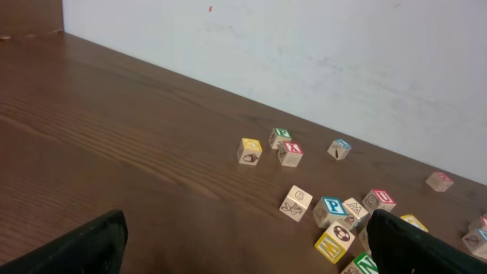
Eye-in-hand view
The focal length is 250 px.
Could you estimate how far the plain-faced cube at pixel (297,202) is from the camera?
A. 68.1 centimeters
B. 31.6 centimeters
B
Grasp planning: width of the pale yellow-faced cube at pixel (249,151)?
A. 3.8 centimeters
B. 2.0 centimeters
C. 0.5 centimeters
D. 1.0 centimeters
A
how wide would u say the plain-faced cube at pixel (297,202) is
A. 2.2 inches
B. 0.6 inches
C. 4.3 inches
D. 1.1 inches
D
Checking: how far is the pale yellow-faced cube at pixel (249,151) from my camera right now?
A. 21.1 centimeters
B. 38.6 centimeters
B
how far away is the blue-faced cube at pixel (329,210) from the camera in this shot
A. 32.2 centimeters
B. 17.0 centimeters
A
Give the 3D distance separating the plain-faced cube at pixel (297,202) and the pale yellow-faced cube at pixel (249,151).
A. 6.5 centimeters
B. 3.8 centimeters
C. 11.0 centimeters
C
